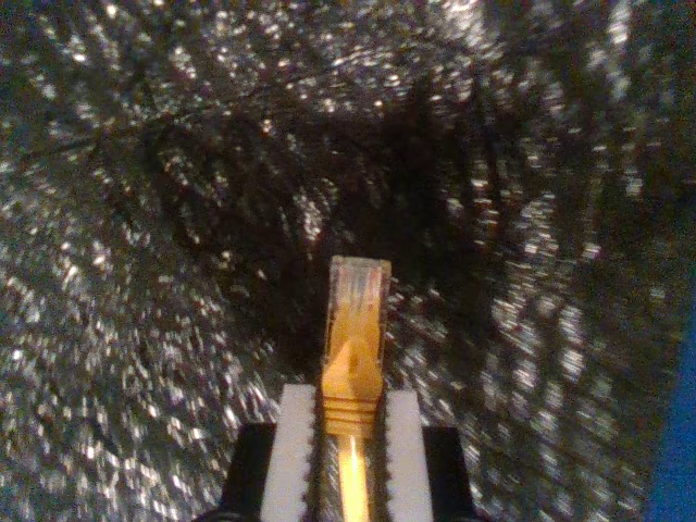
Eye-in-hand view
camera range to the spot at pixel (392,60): 12 cm
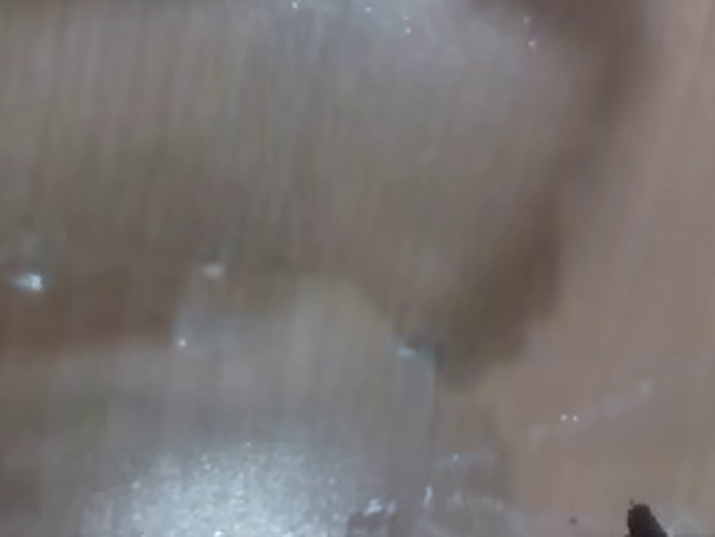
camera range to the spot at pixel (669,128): 17 cm
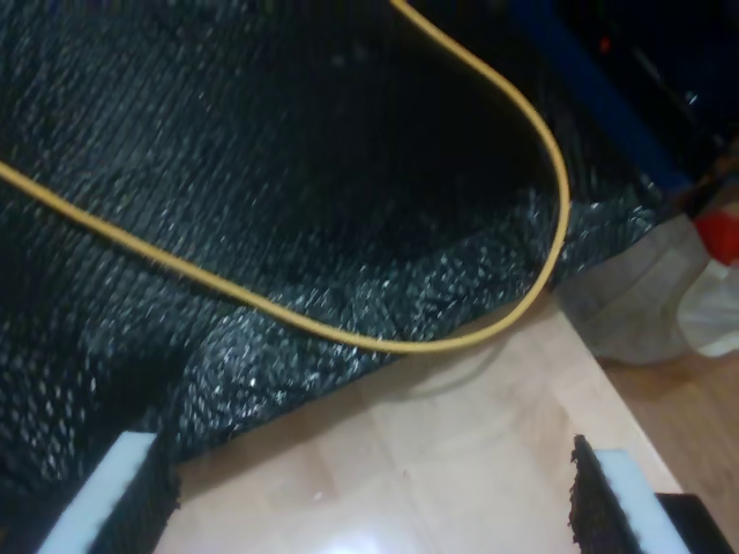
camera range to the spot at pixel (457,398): 50 cm
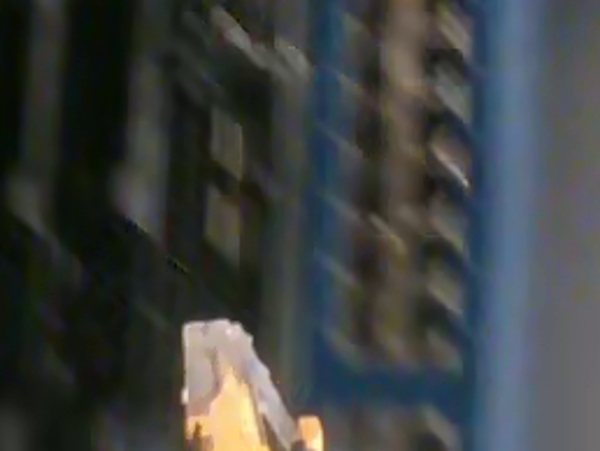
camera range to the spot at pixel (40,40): 31 cm
